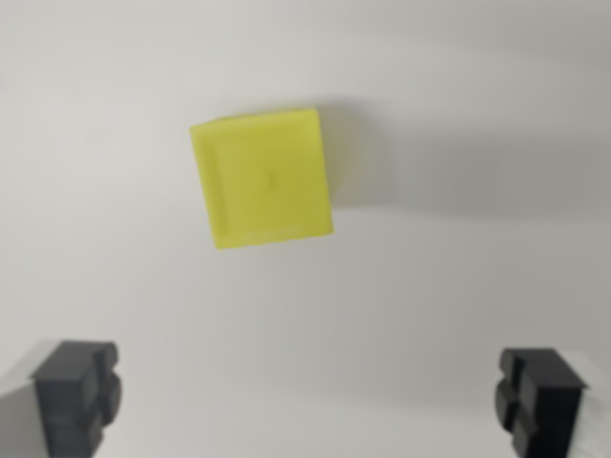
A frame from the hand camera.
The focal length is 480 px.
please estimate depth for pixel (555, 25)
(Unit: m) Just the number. 0.238
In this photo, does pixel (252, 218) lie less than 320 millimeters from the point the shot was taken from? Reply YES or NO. YES
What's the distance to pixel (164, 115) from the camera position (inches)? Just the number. 9.9
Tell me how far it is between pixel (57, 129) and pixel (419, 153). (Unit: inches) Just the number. 7.5
